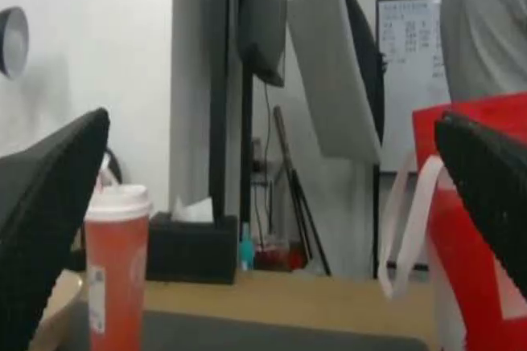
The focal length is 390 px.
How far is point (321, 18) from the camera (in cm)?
182.2
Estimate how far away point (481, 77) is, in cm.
106.3
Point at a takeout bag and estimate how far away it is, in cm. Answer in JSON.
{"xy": [493, 337], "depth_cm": 34.2}
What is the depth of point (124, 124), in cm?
98.7
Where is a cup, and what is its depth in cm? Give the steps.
Location: (117, 213)
Edge pixels: (88, 284), (143, 284)
Apparent size = 143 − 88 = 55 px
Actual size ≈ 6.5 cm
Depth = focal length × actual size ÷ apparent size = 390 × 6.5 ÷ 55 = 46.1 cm
